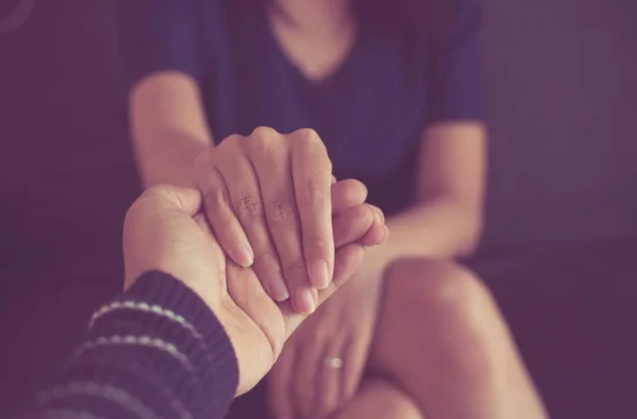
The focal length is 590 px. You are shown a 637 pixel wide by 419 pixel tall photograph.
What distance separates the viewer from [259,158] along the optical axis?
0.43 metres

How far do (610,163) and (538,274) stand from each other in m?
0.29

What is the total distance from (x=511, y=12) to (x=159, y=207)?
76 centimetres

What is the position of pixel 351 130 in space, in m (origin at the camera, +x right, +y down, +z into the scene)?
(0.04, -0.10, 0.72)

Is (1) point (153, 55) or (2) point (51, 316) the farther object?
(2) point (51, 316)

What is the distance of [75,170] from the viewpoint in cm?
89

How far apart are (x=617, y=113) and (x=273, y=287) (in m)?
0.84

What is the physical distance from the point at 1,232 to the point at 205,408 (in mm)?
713

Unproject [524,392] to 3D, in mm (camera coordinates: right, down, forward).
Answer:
(180, 160, 516)

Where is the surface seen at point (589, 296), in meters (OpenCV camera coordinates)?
(0.38, 0.12, 0.83)

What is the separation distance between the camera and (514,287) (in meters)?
0.84

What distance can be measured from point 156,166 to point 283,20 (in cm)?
27

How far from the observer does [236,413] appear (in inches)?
21.5

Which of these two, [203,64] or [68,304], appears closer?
[203,64]

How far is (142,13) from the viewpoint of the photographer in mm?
650

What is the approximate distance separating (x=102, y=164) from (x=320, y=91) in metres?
0.38

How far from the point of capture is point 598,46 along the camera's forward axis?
97 centimetres

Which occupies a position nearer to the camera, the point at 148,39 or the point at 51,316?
the point at 148,39

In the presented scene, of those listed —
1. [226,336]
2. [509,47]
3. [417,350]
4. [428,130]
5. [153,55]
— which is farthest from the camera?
[509,47]

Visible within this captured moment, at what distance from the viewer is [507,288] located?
0.84 meters

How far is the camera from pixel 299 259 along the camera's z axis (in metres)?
0.40

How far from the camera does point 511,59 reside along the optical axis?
956mm

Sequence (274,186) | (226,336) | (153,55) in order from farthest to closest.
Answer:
(153,55) > (274,186) > (226,336)
